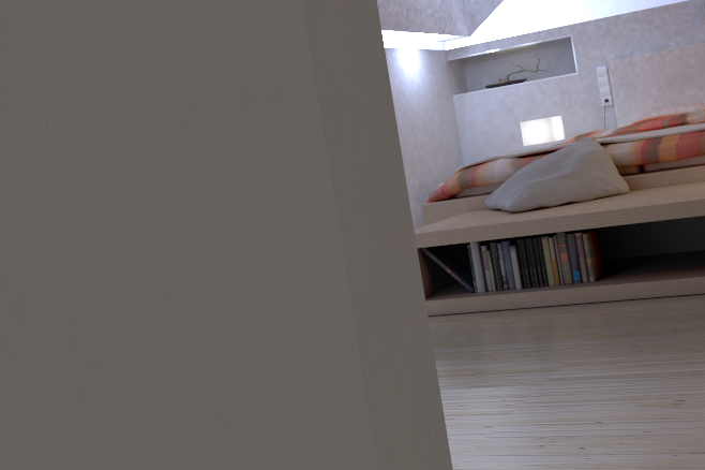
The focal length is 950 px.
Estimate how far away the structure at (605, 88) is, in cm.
690.9
